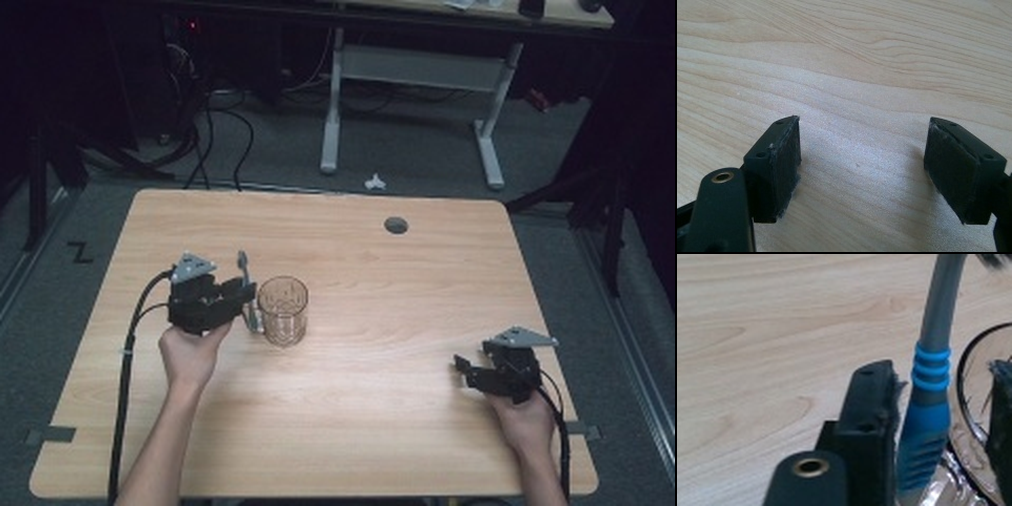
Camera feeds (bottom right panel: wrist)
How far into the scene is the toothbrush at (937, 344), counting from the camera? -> 3.1 in
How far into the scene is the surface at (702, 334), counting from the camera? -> 10.4 in
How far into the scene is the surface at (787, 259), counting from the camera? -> 12.7 in
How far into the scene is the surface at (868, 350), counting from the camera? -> 10.8 in
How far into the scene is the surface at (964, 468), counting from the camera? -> 4.3 in
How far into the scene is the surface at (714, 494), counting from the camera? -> 8.0 in
